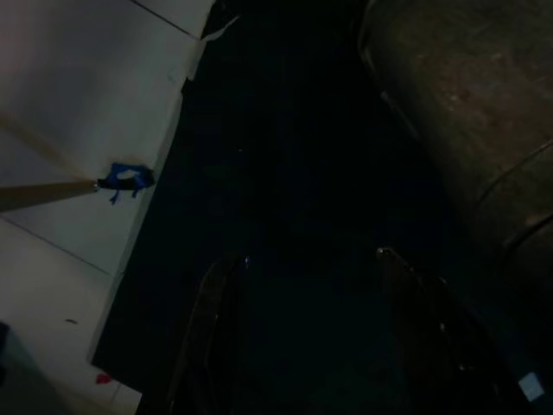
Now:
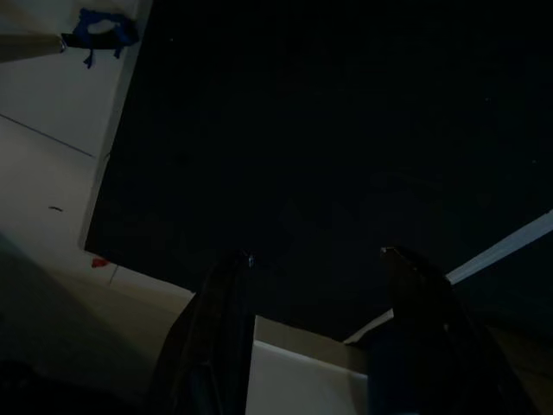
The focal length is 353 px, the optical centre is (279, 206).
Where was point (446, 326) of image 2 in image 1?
on the gripper
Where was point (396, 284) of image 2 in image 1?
on the gripper
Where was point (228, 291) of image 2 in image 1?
on the gripper
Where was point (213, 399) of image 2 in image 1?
on the gripper
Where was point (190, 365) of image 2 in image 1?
on the gripper
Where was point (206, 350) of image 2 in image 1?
on the gripper
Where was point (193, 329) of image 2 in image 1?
on the gripper
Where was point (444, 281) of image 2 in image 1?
on the gripper
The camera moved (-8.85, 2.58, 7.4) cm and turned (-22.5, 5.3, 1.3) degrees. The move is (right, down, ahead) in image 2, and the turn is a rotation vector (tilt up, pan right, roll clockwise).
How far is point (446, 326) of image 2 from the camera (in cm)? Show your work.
Same point in image 1: it moves with the camera, so can't triangulate
Depth ≈ 7.4 cm
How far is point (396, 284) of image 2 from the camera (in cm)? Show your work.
Same point in image 1: it moves with the camera, so can't triangulate
Depth ≈ 9.9 cm
